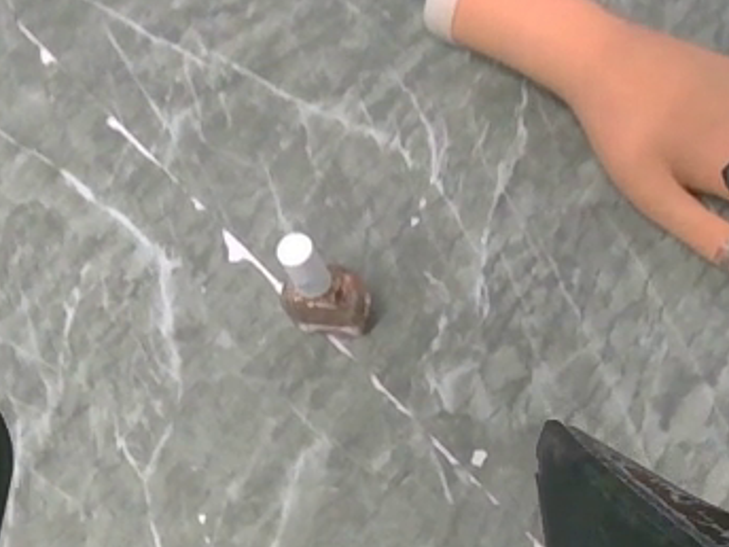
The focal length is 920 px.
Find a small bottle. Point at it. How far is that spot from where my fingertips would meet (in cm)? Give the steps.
Where the fingertips would meet: pixel (271, 440), depth ≈ 14.9 cm
Small bottle: pixel (327, 304), depth ≈ 40.9 cm
Ahead = object depth − fingertip depth = 40.9 − 14.9 = 26.0 cm
Right of the fingertips ≈ 1.4 cm
Down from the fingertips ≈ -3.0 cm
Distance = √(ahead² + right² + down²) = √(26.0² + 1.4² + (-3.0)²) = 26.2 cm
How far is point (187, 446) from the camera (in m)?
0.435
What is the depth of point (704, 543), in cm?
9.3
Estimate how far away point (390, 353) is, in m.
0.426
